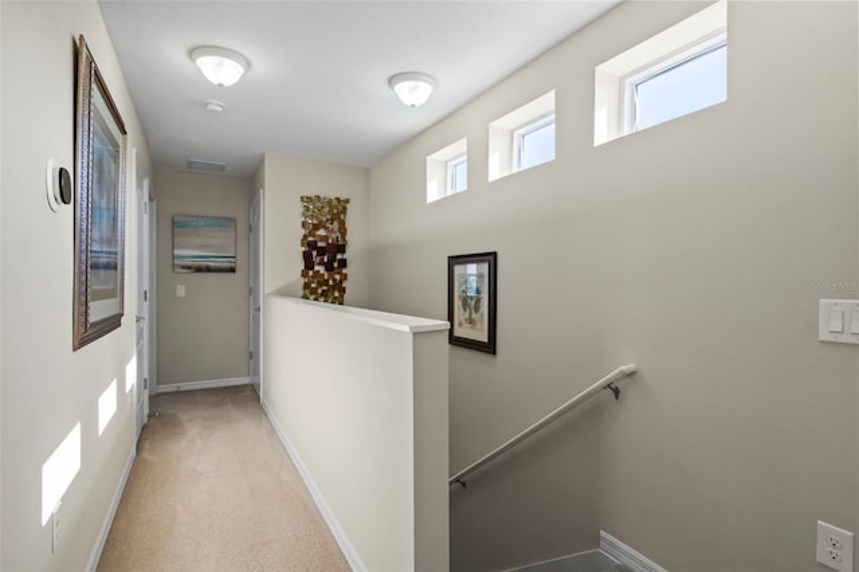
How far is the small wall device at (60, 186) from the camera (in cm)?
137.4
